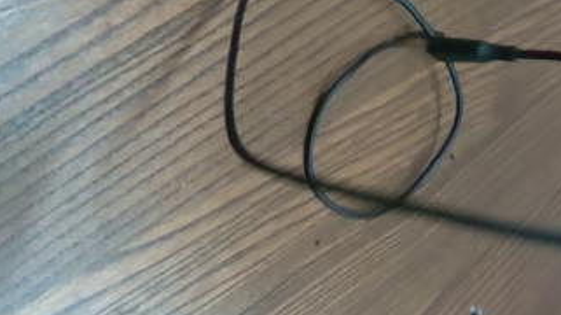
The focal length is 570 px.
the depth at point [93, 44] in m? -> Roughly 0.247 metres
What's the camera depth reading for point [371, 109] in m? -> Roughly 0.368 metres
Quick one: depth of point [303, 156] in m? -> Roughly 0.338 metres
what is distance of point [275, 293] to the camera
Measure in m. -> Roughly 0.340 metres
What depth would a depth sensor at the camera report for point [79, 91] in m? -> Roughly 0.246 metres
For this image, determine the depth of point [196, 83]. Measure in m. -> Roughly 0.285 metres
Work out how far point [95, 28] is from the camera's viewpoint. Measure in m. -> Roughly 0.247 metres
